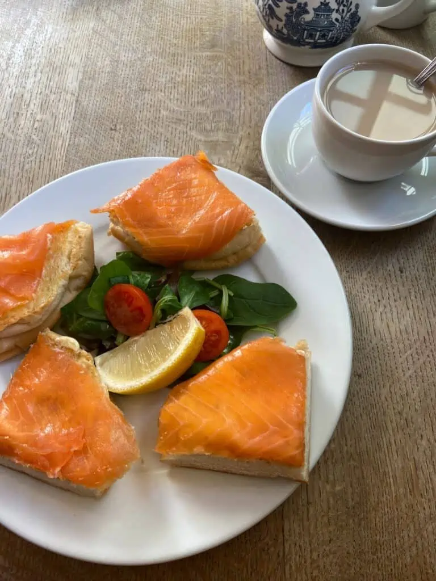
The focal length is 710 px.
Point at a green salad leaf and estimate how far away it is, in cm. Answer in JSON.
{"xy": [255, 300], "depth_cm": 42.1}
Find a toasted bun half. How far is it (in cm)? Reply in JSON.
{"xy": [216, 259], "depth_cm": 44.6}
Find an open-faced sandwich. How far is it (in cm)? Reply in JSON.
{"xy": [185, 218], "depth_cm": 44.0}
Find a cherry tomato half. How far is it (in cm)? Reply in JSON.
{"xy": [128, 309], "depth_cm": 41.5}
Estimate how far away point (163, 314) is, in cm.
42.8
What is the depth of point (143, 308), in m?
0.416
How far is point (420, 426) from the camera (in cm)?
42.1
